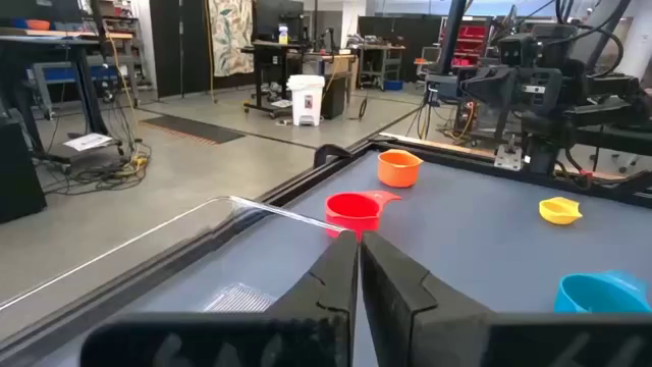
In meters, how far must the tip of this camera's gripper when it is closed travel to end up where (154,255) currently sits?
0.278

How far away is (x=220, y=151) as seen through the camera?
3.203m

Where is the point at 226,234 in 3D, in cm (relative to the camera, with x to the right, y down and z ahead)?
(-13.0, 6.1, 41.9)

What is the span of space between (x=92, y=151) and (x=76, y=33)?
1000mm

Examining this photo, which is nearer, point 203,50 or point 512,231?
point 512,231

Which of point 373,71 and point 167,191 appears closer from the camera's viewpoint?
point 167,191

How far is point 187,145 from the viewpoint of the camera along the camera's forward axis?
10.936 ft

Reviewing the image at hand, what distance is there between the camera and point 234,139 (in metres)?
3.582

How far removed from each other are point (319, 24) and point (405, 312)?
19.027 feet

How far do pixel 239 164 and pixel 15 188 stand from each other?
147.5cm

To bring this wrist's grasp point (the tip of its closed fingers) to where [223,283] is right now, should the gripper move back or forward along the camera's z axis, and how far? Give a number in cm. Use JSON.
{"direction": "forward", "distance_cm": 24.4}

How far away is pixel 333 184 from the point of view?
622 mm

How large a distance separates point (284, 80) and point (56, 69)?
2.699 metres

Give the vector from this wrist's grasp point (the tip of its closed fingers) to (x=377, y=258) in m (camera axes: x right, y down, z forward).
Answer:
(0.002, -0.001, -0.027)

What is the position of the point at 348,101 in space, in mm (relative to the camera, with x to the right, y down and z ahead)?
(324, -1374, 5324)

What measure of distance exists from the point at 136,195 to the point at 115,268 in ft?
7.648

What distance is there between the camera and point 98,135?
3.018 m

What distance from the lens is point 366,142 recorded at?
2.697 feet

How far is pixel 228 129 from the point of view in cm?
384.1

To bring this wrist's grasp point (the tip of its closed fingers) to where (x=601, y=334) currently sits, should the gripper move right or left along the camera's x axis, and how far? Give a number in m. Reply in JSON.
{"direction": "right", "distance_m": 0.019}

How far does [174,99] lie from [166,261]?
5.533m

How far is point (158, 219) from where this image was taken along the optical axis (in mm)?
2030

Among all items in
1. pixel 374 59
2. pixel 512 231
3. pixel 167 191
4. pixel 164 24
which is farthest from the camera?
pixel 374 59

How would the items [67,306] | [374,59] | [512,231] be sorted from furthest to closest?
[374,59] → [512,231] → [67,306]

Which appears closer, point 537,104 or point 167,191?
point 537,104

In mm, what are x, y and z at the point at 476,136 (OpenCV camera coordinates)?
(1526, -522, 3399)

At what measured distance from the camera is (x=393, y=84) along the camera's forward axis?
5.970 meters
